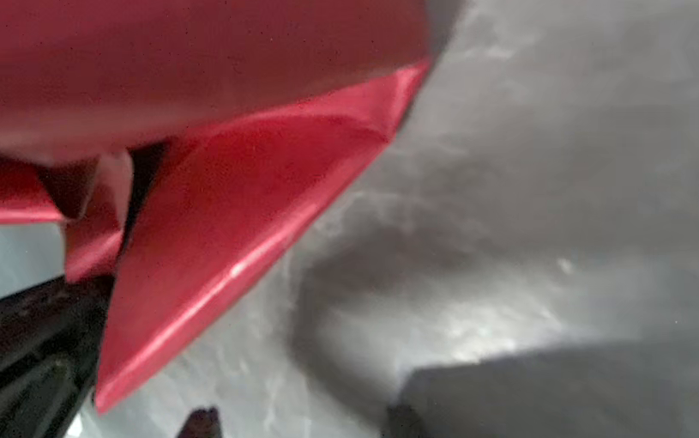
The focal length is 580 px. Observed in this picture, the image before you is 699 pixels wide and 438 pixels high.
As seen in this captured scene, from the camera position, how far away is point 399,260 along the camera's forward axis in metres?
0.099

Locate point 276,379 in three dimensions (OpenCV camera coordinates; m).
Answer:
(-0.015, 0.029, 0.121)

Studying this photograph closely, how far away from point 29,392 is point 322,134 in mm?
74

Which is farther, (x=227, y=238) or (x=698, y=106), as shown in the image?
(x=227, y=238)

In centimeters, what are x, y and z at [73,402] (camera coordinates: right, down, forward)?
(-5.7, 3.5, 12.1)

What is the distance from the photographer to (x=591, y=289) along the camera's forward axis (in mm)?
83

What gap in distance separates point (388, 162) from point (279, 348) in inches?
1.75

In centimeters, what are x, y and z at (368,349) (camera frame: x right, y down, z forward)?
(0.3, 2.0, 10.6)

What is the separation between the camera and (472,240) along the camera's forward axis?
0.298 ft

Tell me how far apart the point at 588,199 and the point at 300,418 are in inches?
2.67

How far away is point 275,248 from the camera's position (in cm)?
10.2

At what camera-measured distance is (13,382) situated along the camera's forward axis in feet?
0.347

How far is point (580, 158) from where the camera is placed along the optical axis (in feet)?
0.261

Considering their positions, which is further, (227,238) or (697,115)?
(227,238)

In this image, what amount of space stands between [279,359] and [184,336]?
0.065 ft

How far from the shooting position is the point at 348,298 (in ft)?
0.348

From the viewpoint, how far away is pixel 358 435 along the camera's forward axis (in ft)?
0.365

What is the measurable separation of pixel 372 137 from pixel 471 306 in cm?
2.8

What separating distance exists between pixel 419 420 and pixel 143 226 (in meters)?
0.060

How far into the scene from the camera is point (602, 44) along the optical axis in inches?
2.93
